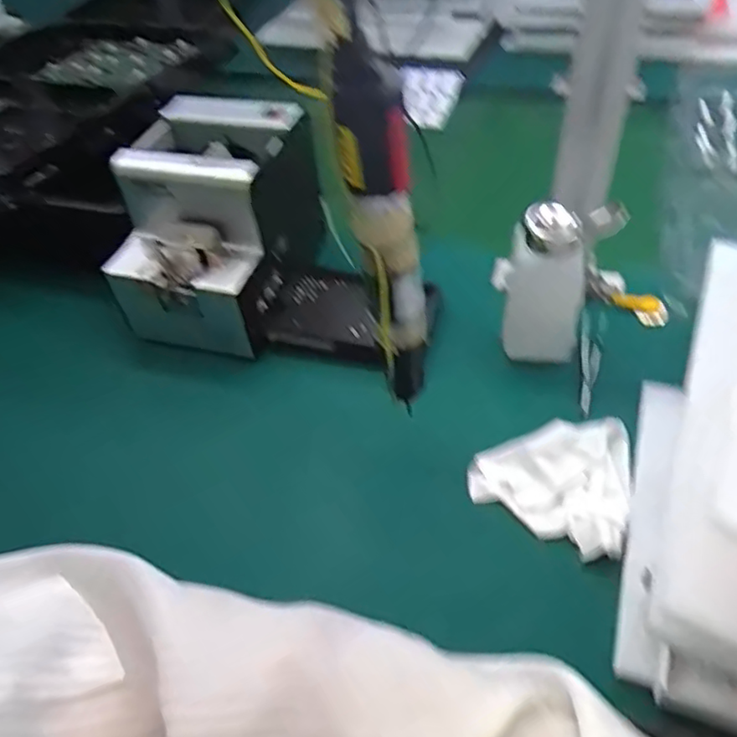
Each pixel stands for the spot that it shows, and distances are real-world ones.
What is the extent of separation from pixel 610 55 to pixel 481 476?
303mm

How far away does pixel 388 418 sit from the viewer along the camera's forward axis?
591 millimetres

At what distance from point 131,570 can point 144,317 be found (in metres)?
0.372

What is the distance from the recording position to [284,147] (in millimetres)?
544

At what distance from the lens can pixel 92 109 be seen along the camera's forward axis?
2.458 ft

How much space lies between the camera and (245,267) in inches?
20.93

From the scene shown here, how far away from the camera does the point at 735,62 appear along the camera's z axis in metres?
0.878

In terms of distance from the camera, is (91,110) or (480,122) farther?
(480,122)

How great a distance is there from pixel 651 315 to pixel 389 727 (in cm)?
45.3

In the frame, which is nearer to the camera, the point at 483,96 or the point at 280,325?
the point at 280,325

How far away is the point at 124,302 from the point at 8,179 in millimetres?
166

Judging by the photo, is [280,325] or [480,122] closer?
[280,325]

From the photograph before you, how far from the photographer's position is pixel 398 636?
10.39 inches

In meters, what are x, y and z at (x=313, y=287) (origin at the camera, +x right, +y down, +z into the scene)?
(-0.051, -0.075, 0.611)

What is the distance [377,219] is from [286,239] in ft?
0.846

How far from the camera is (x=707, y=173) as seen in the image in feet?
2.326

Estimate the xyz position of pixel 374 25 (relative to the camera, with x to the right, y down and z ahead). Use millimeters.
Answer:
(7, -398, 769)

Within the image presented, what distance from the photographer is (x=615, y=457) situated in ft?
1.514

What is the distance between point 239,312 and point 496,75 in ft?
2.118

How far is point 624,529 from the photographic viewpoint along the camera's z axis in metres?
0.429

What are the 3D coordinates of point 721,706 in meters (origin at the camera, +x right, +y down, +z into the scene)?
(0.187, 0.179, 0.350)

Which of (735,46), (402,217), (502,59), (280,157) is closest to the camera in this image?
(402,217)

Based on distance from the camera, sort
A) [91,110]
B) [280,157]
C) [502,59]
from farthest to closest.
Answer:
[502,59]
[91,110]
[280,157]
